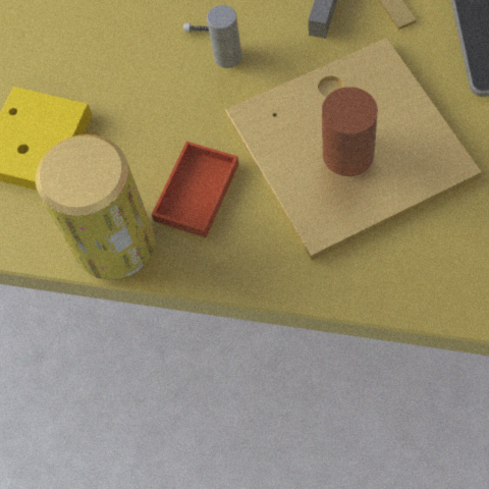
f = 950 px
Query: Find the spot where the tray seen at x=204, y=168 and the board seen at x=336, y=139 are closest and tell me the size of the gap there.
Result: roughly 0.5 in
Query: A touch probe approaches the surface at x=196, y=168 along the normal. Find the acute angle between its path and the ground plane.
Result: roughly 90 deg
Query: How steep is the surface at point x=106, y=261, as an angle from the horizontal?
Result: roughly 90 deg
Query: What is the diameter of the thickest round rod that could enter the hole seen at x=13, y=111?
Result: roughly 0.3 in
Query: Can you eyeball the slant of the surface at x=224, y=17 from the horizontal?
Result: roughly 0 deg
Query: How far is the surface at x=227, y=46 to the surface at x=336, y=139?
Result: roughly 6.1 in
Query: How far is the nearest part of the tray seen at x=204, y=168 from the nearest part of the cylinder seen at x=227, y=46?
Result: roughly 3.5 in
